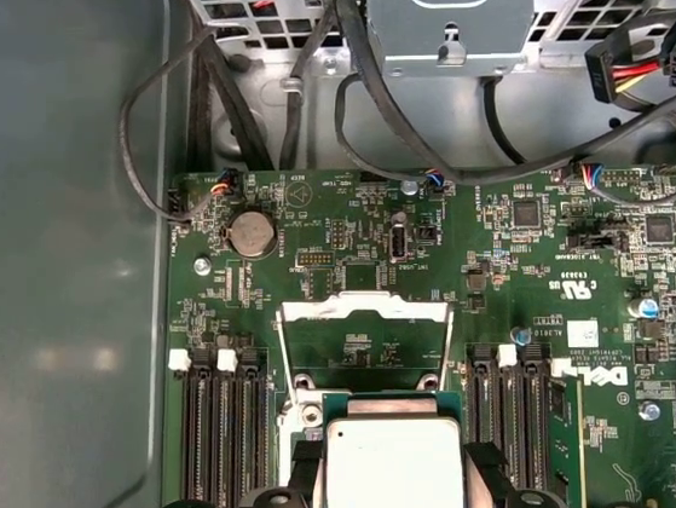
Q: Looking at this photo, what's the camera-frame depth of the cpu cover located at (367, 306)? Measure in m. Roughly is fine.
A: About 0.16 m from the camera.
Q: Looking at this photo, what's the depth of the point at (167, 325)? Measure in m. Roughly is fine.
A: About 0.22 m from the camera.
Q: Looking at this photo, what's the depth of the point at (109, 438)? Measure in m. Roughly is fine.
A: About 0.18 m from the camera.
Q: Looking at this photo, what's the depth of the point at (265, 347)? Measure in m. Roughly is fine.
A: About 0.21 m from the camera.
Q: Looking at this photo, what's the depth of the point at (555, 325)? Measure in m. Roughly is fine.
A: About 0.20 m from the camera.
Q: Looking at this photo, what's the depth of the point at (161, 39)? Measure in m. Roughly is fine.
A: About 0.22 m from the camera.
